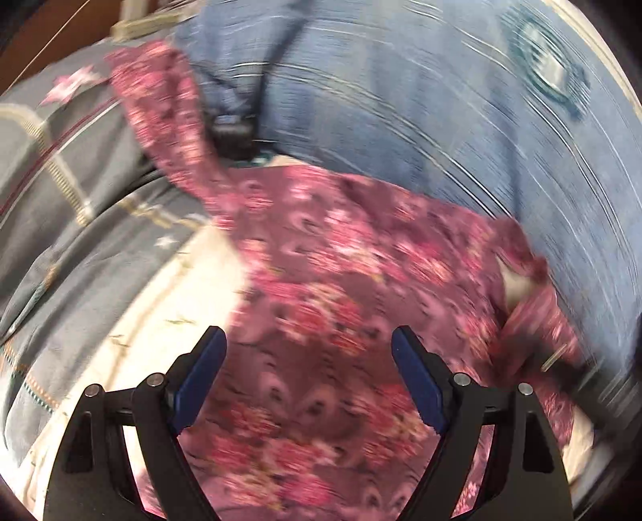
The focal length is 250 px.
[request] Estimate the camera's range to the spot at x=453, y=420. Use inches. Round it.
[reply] 2 in
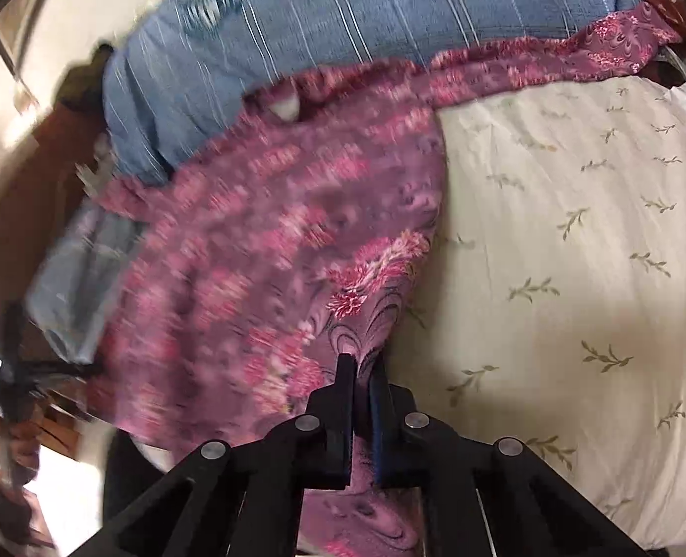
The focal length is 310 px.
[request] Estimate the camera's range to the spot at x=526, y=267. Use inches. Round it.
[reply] 5 in
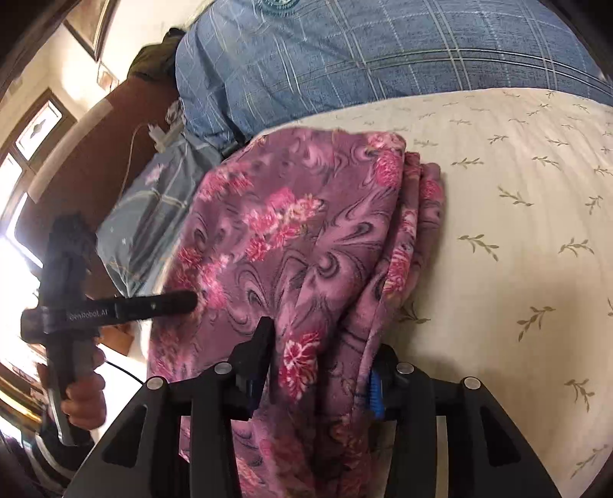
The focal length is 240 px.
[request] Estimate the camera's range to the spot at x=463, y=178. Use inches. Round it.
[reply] 6 in
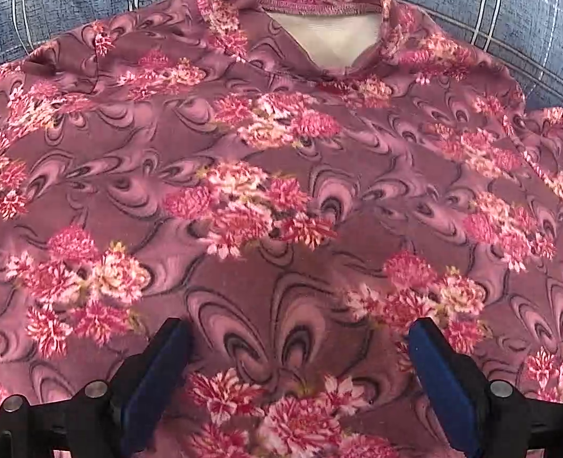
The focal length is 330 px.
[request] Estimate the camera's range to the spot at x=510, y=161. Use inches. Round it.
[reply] 8 in
